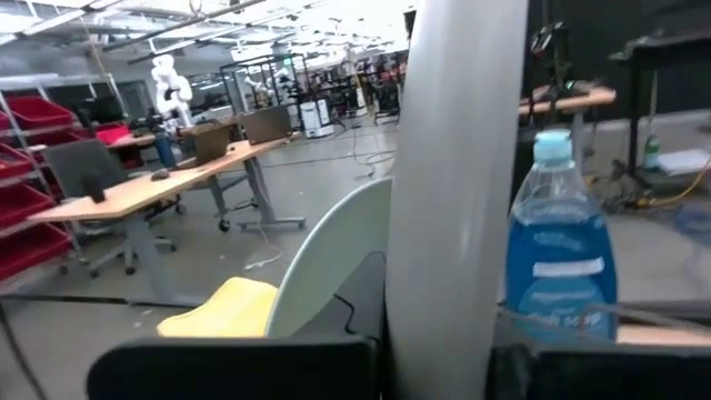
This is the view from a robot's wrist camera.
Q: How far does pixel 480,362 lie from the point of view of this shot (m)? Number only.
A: 0.05
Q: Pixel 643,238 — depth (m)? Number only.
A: 1.93
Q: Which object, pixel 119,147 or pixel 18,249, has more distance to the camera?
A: pixel 119,147
